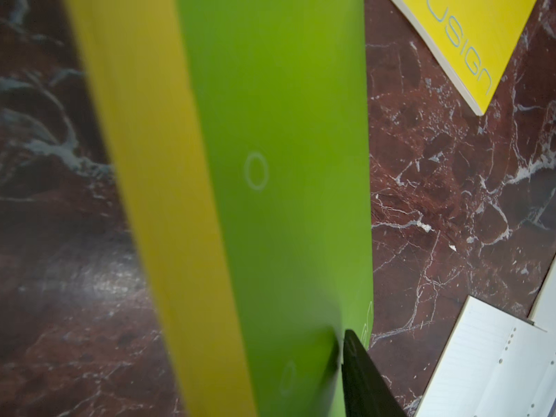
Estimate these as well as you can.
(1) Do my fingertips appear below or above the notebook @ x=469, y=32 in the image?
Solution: The fingertips appear below the notebook @ x=469, y=32 in the image.
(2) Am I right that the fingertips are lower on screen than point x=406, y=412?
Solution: No.
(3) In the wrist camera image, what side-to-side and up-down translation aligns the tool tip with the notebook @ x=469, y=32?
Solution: About 126 mm to the right and 119 mm up.
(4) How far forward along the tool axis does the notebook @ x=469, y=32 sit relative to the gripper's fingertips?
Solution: I'd say 149 mm.
